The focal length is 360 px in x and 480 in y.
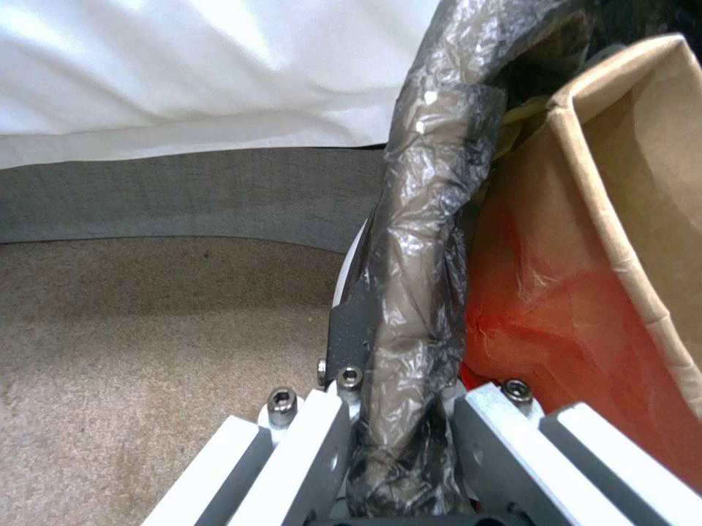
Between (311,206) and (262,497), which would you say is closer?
(262,497)

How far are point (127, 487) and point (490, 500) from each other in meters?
0.48

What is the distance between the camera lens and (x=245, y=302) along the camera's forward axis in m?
0.56

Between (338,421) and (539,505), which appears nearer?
(539,505)

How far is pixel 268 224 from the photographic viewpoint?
60.0 centimetres

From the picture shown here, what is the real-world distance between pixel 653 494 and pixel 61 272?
693 mm

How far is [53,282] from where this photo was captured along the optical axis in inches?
21.17

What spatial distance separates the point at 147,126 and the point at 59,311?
351 mm

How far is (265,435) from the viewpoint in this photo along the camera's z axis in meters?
0.09

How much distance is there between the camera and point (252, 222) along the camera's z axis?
597 millimetres

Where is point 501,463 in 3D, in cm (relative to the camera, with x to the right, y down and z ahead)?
(3.5, 3.4, 8.1)

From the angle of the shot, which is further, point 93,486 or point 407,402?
point 93,486

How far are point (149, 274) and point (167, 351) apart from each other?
0.11m

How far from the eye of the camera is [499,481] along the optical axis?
0.270 feet

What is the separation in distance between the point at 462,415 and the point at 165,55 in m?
0.28

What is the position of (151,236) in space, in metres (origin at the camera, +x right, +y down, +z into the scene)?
(-0.327, -0.038, 0.592)

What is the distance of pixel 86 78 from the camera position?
26.8cm

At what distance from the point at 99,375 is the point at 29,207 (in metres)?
0.23

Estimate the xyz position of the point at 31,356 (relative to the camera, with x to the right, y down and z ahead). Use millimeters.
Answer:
(-434, 93, 486)

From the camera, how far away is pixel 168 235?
0.59 meters

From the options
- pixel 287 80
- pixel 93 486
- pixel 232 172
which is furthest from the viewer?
pixel 232 172

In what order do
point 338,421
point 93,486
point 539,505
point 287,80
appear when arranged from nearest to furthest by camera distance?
point 539,505 → point 338,421 → point 287,80 → point 93,486

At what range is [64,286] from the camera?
537 mm
